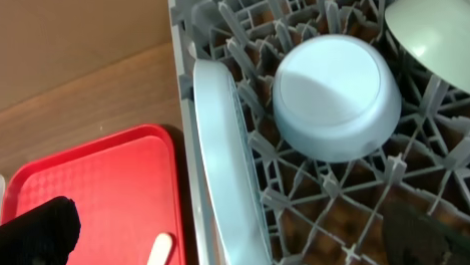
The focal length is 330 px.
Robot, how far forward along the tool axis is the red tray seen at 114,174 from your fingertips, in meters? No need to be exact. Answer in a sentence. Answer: Depth-wise, along the approach, the red tray seen at 114,174 lies in front of the fingers by 0.28 m.
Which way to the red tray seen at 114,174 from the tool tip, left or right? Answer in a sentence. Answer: To reach the red tray seen at 114,174, the hand has to go left.
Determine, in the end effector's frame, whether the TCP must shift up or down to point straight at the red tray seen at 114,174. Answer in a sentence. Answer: In gripper coordinates, pointing straight at the red tray seen at 114,174 requires the gripper to move down.
